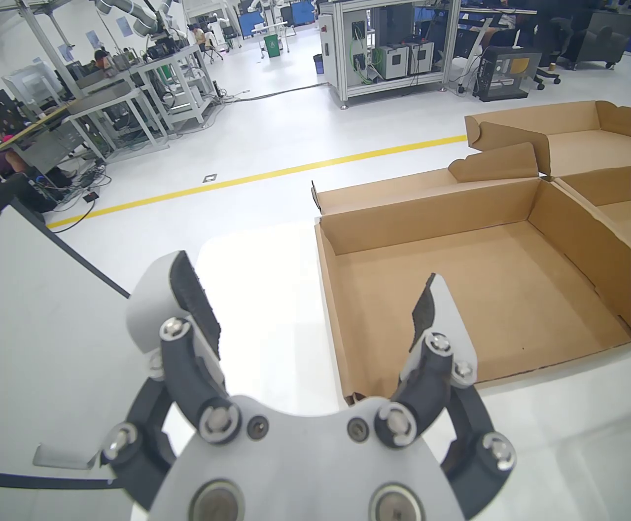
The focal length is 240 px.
- camera-to-spot at pixel [233, 141] distance: 237.2cm
- camera-to-spot at pixel [260, 158] distance: 203.0cm
- camera-to-spot at pixel [312, 209] distance: 147.7cm
- camera-to-spot at pixel [426, 176] distance: 51.7cm
- camera-to-spot at pixel [428, 403] distance: 6.7cm
- camera-to-spot at pixel [422, 413] distance: 6.5cm
